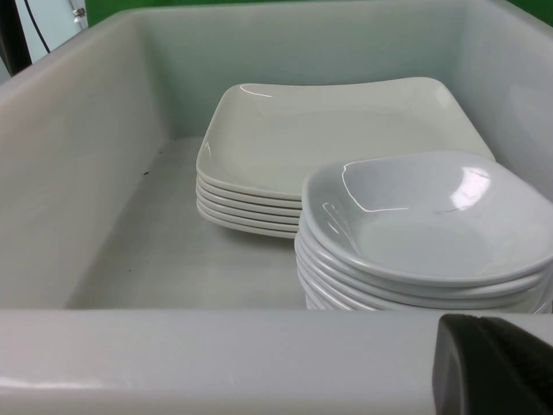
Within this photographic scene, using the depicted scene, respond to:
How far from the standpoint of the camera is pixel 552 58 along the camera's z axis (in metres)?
0.375

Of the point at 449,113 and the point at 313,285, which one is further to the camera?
the point at 449,113

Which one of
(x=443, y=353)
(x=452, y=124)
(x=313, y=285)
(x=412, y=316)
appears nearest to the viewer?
(x=443, y=353)

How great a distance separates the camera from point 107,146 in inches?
17.97

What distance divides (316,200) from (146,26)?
0.372 metres

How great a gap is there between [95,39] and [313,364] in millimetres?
405

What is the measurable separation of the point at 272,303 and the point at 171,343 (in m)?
0.228

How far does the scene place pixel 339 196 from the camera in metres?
0.297

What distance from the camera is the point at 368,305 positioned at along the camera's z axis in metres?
0.235

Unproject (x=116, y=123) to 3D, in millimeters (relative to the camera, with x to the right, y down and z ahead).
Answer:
(-145, -77, 476)

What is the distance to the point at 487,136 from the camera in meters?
0.478

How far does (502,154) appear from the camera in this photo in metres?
0.445

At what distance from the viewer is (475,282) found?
0.706 feet

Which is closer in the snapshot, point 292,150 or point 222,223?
point 222,223

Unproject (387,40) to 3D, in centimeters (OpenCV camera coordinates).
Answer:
(11.8, -17.8, 55.5)

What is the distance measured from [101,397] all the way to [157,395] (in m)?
0.014

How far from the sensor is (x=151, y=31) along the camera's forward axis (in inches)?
22.21

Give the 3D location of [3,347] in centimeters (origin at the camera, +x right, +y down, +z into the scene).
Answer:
(-7.2, 3.7, 13.8)

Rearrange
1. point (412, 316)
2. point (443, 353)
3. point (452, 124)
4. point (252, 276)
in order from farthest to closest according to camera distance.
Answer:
1. point (452, 124)
2. point (252, 276)
3. point (412, 316)
4. point (443, 353)

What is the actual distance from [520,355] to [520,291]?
0.471 ft

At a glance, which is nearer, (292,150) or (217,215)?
(217,215)

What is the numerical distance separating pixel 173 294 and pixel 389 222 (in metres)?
0.166

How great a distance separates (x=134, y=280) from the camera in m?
0.390
